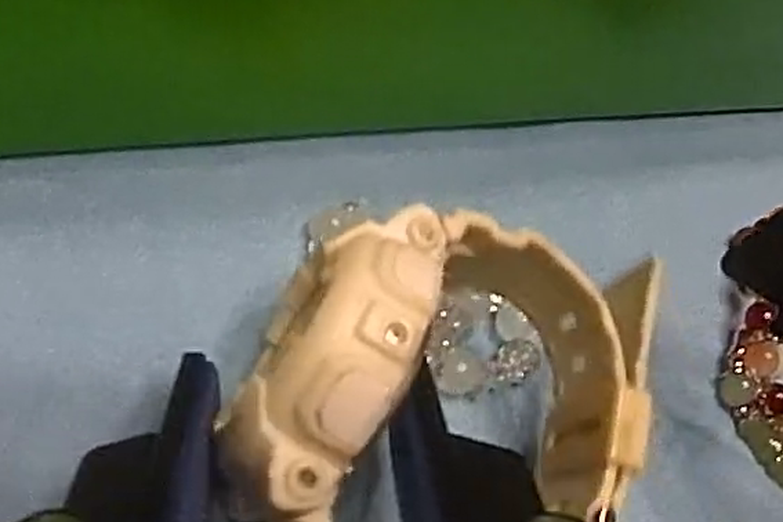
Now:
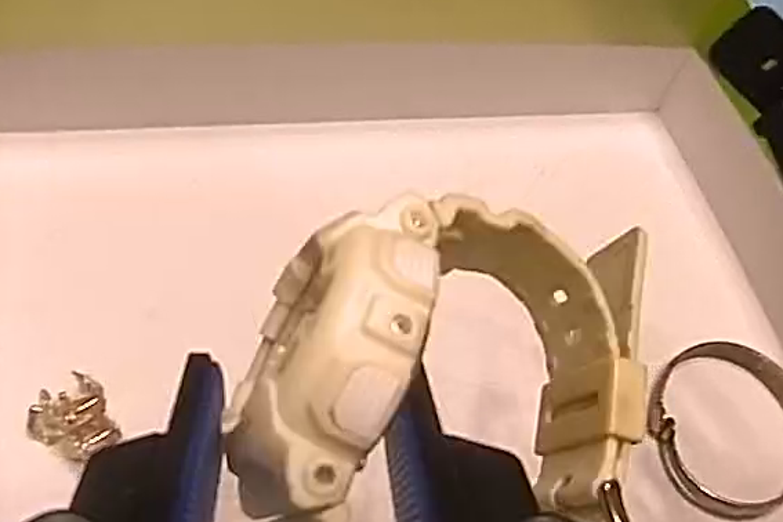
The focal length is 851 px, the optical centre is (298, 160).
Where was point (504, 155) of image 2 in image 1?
out of view
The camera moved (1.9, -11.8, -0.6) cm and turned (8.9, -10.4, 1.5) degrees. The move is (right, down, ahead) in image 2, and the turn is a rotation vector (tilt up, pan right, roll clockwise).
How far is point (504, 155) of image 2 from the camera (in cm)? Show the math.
Same point in image 1: out of view, so can't triangulate
Estimated depth ≈ 30.1 cm
